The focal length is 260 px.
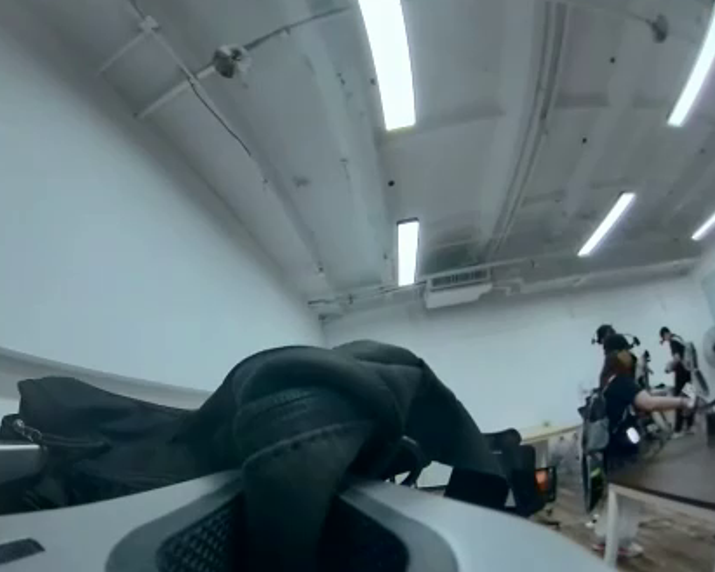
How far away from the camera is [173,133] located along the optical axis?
154.4cm

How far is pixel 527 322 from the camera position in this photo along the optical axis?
3.996 m

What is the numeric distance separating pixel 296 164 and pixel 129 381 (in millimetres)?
2110

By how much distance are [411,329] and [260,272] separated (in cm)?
263.3

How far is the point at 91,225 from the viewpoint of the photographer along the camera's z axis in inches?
32.45

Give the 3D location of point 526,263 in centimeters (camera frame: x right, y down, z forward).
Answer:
(256.3, -41.9, 395.9)

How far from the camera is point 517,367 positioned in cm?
372.0

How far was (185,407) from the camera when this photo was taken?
1.217m

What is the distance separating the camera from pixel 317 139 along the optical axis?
6.955ft

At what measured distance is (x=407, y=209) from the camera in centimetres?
312.4

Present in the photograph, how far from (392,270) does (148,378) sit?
3.174 m

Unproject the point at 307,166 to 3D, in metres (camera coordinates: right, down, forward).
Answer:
(-0.402, -1.072, 2.293)

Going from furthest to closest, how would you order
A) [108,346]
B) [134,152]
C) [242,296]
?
[242,296] > [134,152] > [108,346]

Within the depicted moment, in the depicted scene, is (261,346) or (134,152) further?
(261,346)

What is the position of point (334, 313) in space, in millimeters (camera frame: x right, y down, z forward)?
(-371, 462, 4454)

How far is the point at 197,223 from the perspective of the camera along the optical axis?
1675 mm

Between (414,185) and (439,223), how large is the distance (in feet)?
2.528

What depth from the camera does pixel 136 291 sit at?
39.58 inches

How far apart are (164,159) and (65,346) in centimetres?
142.8

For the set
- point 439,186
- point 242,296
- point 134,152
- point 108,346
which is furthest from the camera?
point 439,186

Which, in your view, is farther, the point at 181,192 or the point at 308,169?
the point at 308,169

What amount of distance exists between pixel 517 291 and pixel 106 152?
4.810 meters

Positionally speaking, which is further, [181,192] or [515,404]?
[515,404]
